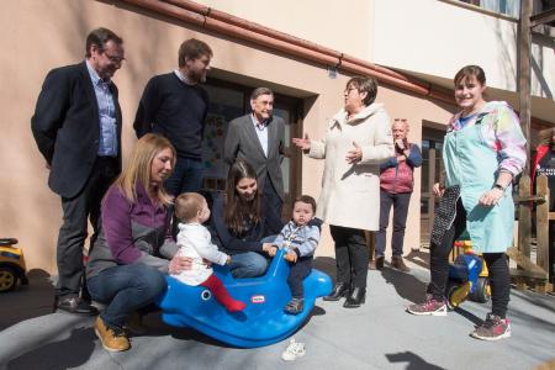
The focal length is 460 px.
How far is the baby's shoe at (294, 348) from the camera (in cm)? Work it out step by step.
Edges: (281, 353), (305, 353)
True size across the line of sight ≈ 13.1 cm
Apparent size = 305 - 281 = 24 px
Distance = focal length * true size / apparent size = 460 * 13.1 / 24 = 251.1 cm
